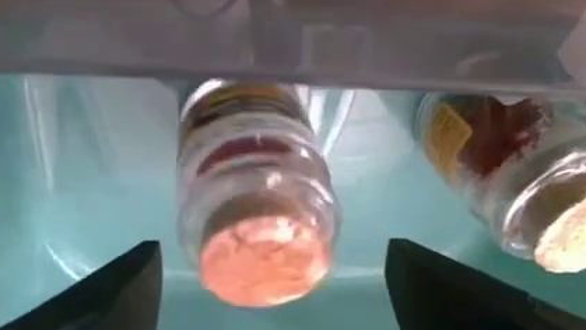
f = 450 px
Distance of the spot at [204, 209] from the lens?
9.3 centimeters
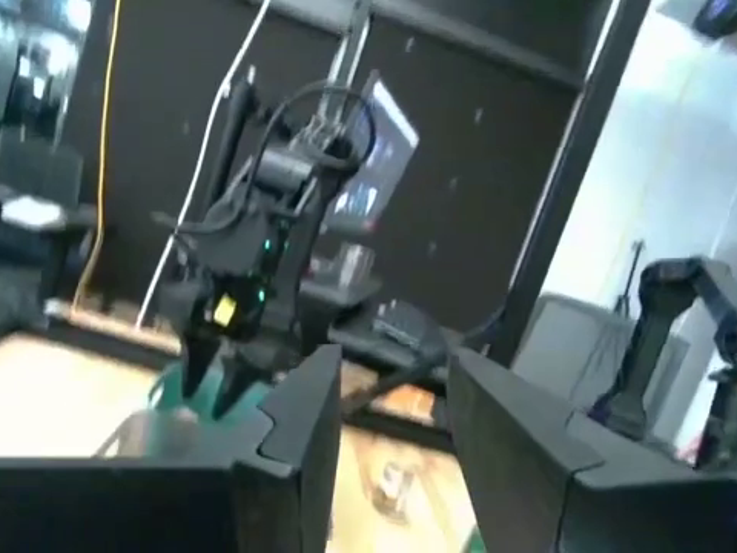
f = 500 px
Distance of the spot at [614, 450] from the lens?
6.3 centimeters
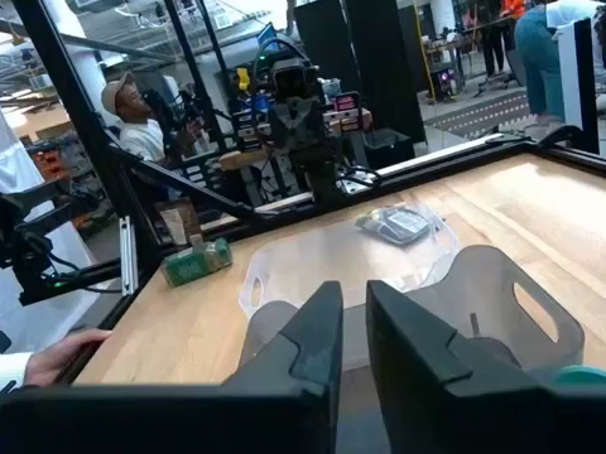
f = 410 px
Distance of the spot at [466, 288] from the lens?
31.4 centimeters
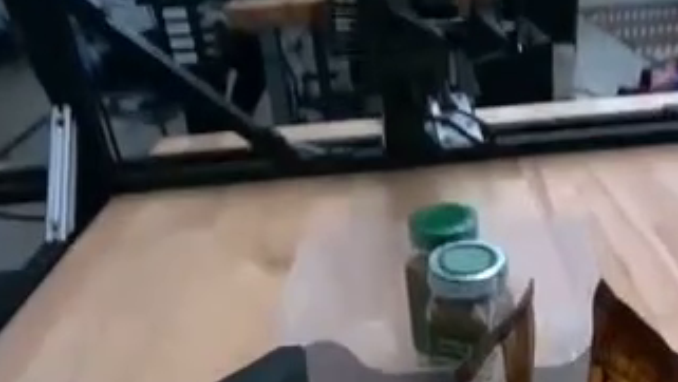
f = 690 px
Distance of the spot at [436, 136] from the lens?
82.1 centimeters
